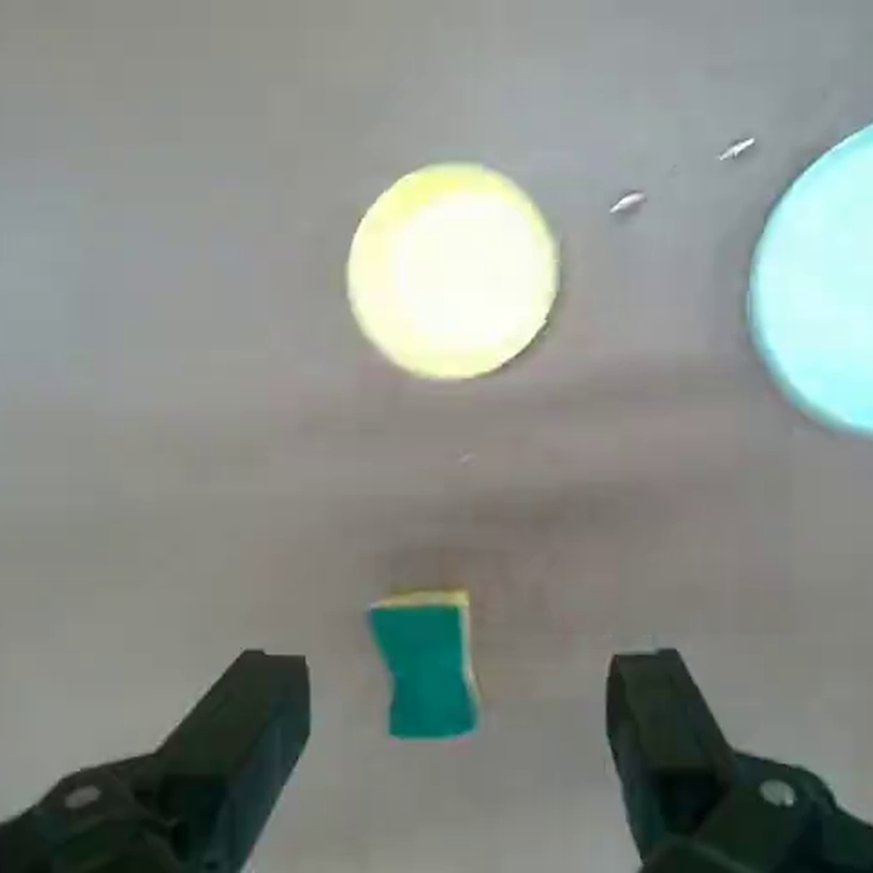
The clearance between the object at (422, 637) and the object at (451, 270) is 157 millimeters.
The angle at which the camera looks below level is 72 deg.
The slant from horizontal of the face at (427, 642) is 2 deg.
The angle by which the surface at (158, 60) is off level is 0 deg.
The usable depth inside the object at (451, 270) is 39 millimeters.
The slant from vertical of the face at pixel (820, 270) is 88 deg.
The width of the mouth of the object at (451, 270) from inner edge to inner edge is 113 millimeters.
